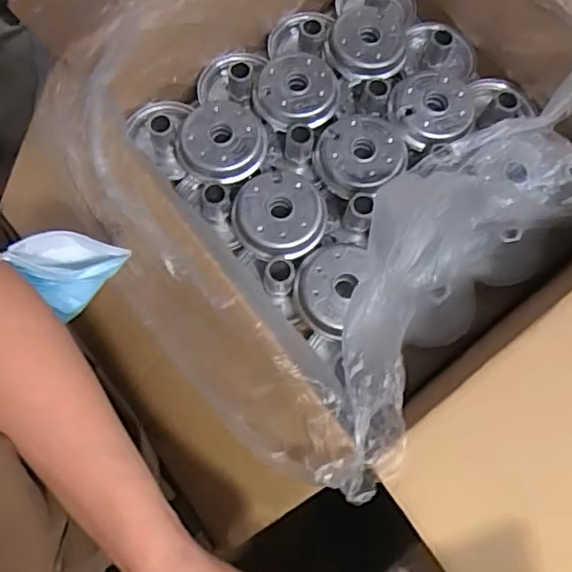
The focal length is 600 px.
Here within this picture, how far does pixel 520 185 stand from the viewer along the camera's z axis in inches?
22.99

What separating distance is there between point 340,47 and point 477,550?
0.48 meters

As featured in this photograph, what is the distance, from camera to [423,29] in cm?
66.6

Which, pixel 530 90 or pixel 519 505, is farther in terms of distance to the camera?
pixel 530 90

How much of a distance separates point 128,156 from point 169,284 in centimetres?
10.8

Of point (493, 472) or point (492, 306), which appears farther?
point (492, 306)

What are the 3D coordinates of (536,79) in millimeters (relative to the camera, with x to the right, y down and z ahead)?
(265, -219, 619)

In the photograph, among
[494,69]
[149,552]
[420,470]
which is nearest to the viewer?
[149,552]

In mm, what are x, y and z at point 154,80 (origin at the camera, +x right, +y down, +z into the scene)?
(-137, -215, 608)

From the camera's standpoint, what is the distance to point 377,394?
407 mm

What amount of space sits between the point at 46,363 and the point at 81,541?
0.523 feet

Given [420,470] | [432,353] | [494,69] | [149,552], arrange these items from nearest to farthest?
[149,552] < [420,470] < [432,353] < [494,69]

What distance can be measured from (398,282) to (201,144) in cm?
26.2

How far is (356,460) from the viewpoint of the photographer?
1.364 ft

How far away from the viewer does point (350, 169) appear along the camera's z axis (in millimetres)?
586

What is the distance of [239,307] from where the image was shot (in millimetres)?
444

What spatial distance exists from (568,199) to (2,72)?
128.9 cm

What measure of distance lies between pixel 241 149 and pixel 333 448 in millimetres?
297

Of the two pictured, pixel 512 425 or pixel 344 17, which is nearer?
pixel 512 425

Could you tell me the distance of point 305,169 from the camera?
2.059 feet

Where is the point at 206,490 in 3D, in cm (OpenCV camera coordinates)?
(-6.8, 17.2, 53.8)

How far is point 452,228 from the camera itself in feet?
1.60

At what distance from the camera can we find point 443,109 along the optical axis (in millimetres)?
609
